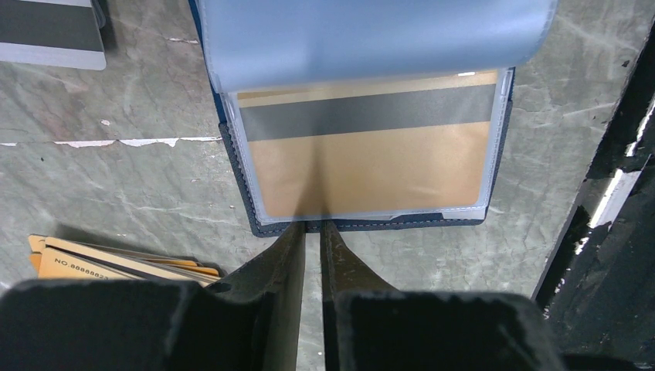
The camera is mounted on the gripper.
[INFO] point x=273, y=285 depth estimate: 7.6 centimeters
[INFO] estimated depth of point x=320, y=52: 9.6 centimeters
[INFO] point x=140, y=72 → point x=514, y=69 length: 13.0 centimeters
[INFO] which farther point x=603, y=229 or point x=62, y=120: point x=603, y=229
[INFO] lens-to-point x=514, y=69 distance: 11.0 centimeters
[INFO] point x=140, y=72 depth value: 11.8 centimeters
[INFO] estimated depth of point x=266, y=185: 13.1 centimeters
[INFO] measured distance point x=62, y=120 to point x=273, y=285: 11.6 centimeters
